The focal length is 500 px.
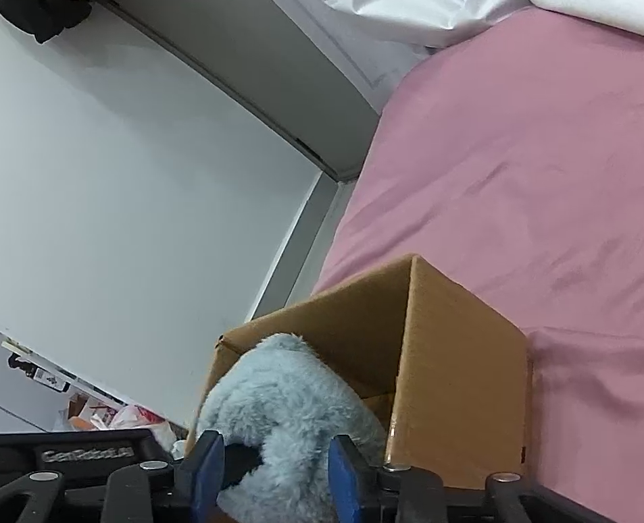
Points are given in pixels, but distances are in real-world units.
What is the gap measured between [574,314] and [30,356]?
1468 millimetres

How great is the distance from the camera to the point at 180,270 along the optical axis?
1347 millimetres

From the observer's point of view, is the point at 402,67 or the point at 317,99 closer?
the point at 402,67

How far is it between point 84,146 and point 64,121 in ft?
0.304

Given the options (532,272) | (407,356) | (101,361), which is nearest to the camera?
(407,356)

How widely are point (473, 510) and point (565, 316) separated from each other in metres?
0.176

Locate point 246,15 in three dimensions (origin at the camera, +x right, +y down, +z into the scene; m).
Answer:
(-0.179, -0.650, 1.197)

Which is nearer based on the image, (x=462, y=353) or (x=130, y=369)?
(x=462, y=353)

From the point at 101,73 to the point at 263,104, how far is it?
0.503 meters

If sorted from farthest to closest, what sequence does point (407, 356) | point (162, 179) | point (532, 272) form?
point (162, 179) > point (532, 272) > point (407, 356)

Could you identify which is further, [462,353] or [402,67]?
[402,67]

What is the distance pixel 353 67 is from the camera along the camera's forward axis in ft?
2.364

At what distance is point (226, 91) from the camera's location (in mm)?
1488

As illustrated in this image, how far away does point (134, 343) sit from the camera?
124.9 centimetres

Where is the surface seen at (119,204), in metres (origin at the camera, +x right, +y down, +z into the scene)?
(-0.534, -0.163, 1.266)

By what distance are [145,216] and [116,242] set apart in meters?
0.110

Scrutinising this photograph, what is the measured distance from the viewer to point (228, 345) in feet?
0.963

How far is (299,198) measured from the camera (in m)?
1.606

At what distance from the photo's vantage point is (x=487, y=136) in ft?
1.187

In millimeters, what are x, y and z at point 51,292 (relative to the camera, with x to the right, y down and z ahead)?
(-681, 65, 1144)

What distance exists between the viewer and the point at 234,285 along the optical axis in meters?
1.431

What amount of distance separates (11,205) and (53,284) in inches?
9.25

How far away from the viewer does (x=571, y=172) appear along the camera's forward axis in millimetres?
278
